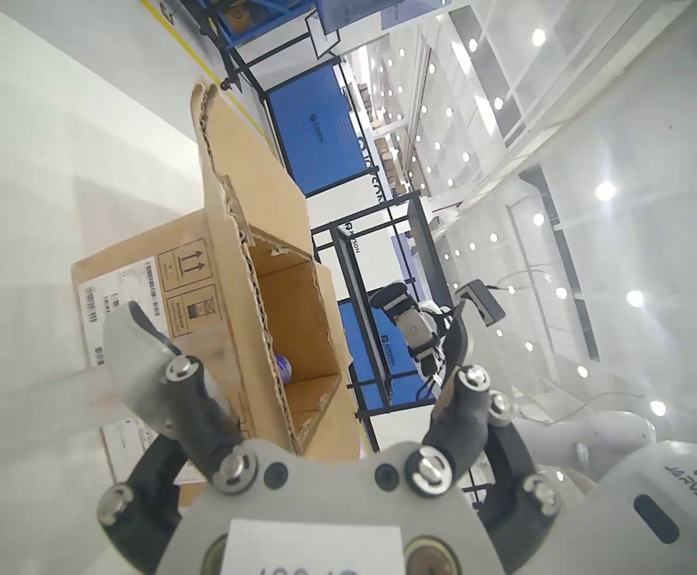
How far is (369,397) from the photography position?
10.175ft

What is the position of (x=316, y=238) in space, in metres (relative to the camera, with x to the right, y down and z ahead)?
(-0.217, -0.684, 3.309)

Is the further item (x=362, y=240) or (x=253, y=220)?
(x=362, y=240)

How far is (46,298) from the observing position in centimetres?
20.6

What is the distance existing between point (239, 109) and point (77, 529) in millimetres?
3240

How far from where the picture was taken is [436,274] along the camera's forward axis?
38.74 inches

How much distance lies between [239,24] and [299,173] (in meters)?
1.562

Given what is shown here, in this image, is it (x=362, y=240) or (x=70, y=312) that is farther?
(x=362, y=240)

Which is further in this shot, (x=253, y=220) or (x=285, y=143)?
(x=285, y=143)

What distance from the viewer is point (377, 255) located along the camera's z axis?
128.30 inches

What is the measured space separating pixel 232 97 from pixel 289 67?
1199mm

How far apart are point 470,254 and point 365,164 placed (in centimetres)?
423.9

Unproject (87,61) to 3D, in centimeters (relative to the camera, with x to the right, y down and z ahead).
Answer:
(-108.7, -102.1, 101.0)

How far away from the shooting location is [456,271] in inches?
262.14

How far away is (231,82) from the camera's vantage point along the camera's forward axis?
7.648ft

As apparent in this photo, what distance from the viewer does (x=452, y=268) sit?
678.5cm

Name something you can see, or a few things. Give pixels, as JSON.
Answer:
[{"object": "can", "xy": [283, 366]}]

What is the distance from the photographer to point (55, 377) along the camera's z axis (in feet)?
0.637
